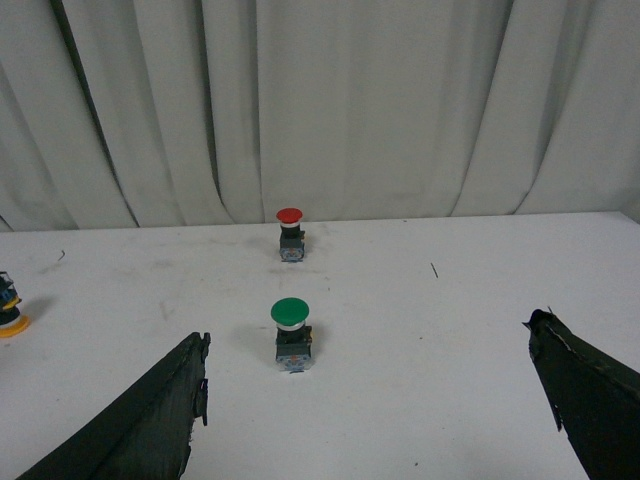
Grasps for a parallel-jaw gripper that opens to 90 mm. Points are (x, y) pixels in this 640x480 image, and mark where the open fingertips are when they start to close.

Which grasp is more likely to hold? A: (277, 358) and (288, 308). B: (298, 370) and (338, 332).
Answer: A

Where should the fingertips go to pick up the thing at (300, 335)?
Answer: [[264, 333], [320, 331]]

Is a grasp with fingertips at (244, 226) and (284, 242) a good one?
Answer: No

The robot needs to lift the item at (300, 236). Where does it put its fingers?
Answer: [[271, 231], [309, 231]]

